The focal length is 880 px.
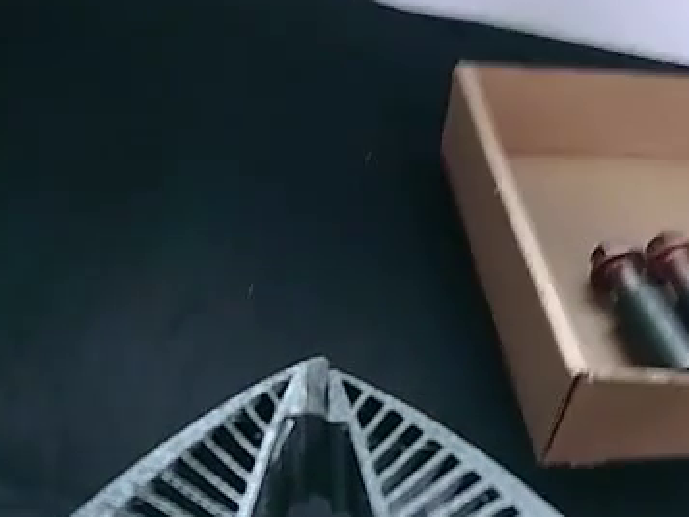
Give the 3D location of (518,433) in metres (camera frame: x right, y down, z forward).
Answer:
(0.057, 0.058, 0.288)

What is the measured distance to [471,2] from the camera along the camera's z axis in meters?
0.472

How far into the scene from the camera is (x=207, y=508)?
0.100 metres

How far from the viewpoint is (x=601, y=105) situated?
0.391m

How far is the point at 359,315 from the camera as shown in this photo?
313 mm

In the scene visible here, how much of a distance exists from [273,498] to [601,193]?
31.4cm

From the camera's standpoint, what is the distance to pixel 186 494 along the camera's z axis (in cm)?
10.2

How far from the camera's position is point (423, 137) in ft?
1.298

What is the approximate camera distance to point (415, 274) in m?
0.333

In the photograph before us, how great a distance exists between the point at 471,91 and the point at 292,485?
264 mm

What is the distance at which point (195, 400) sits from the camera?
277 mm

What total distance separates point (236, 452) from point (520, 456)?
0.186 metres

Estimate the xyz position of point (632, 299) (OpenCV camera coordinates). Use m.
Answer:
(0.109, 0.016, 0.328)

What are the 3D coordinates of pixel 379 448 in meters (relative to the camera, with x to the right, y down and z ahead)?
(0.004, 0.024, 0.111)

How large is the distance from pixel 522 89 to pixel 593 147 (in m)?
0.053

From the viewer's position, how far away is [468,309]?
32.5 centimetres
